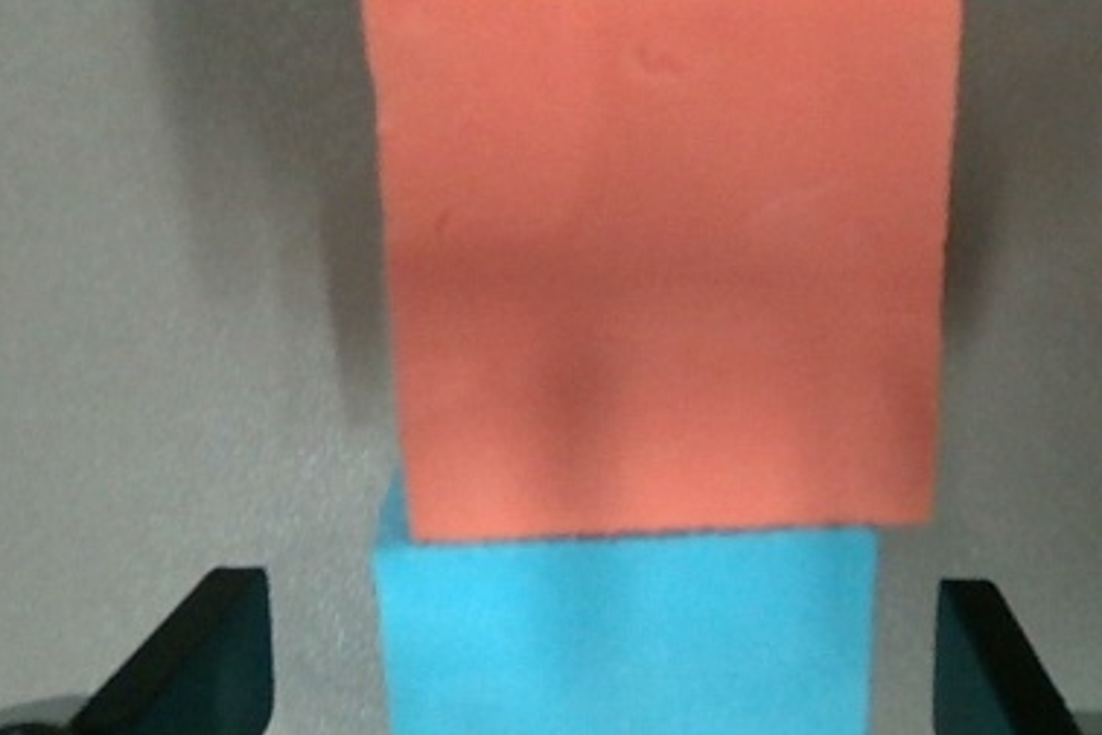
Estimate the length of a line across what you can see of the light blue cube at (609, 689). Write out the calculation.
True size ≈ 5.6 cm
Edge pixels: (386, 689), (870, 689)
Size in the image = 870 − 386 = 484 px
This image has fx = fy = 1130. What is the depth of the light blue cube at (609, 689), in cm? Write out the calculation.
Distance = focal length × true size / size in the image = 1130 × 5.6 / 484 = 13.1 cm
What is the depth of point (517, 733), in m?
0.13
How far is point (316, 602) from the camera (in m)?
0.19
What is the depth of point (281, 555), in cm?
18.3
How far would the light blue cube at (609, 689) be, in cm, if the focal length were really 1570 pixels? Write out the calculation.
Distance = focal length × true size / size in the image = 1570 × 5.6 / 484 = 18.2 cm
